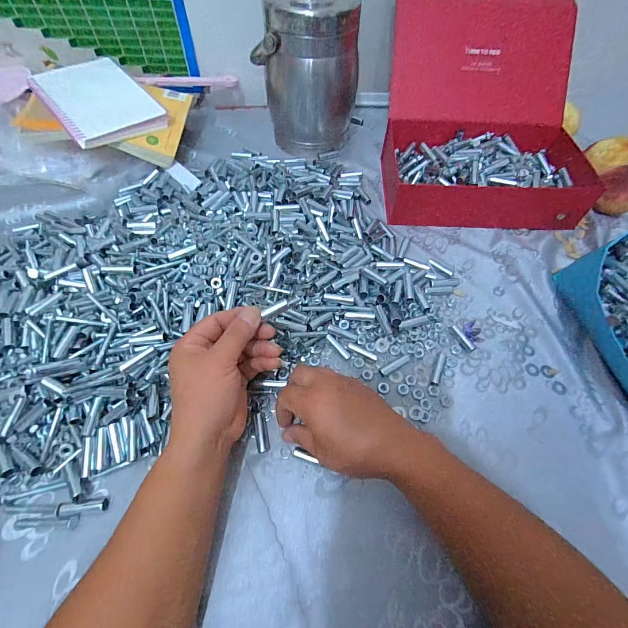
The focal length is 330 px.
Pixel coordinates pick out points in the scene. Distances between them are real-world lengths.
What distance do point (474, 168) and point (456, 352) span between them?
0.291 metres

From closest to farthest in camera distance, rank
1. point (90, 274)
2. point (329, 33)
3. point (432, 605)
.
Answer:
point (432, 605)
point (90, 274)
point (329, 33)

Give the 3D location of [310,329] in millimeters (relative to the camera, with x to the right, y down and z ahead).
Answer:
(-4, 18, 402)

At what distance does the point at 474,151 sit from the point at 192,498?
609mm

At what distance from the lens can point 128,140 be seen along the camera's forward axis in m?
0.546

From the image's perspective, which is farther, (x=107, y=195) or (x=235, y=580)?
(x=107, y=195)

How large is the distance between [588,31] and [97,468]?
4.816 ft

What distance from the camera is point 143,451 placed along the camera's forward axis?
341 millimetres

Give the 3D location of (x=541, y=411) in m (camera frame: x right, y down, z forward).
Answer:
(0.259, 0.111, 0.377)

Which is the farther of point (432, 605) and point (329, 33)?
point (329, 33)

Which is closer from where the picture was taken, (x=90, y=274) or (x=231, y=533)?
(x=231, y=533)

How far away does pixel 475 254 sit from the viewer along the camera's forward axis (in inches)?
19.42

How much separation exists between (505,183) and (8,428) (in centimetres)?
69.4

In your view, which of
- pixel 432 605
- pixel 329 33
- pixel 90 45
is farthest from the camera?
pixel 90 45

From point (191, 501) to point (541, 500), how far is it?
13.10 inches

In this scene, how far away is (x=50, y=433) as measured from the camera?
34.7cm

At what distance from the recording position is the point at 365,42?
67.4cm

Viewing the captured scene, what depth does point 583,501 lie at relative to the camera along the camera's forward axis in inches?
13.14

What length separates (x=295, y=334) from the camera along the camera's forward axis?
15.56 inches

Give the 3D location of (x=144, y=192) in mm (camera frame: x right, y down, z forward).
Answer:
(-282, -204, 547)

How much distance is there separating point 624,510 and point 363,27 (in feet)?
2.852

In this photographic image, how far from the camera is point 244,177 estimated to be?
1.791 feet

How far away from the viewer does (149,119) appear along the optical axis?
1.818 ft
